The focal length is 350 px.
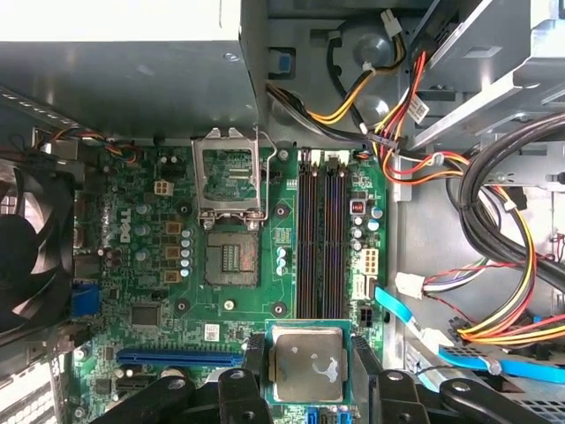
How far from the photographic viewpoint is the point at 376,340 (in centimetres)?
26.3

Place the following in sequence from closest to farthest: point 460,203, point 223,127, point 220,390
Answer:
point 220,390 < point 460,203 < point 223,127

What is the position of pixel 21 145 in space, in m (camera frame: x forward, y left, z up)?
(0.219, 0.166, 0.045)

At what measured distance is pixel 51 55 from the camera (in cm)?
14.3

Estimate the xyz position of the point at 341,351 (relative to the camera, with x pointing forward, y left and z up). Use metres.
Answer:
(0.154, -0.026, -0.060)

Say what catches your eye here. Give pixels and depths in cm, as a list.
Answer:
- cpu (306, 379): 15.3 cm

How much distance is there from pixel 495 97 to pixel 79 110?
229mm

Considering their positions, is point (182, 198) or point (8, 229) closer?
point (8, 229)

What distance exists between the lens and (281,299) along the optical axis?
26.7 cm

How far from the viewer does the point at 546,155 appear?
0.220 meters

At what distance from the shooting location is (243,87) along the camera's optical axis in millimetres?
175

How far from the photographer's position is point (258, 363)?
126 millimetres

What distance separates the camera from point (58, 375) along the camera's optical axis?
260mm

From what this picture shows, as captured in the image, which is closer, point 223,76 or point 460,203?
point 223,76

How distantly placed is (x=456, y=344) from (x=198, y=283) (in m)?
0.203

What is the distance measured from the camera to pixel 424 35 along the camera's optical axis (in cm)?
23.8

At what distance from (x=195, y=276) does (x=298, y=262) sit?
80mm

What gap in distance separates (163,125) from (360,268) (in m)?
0.176
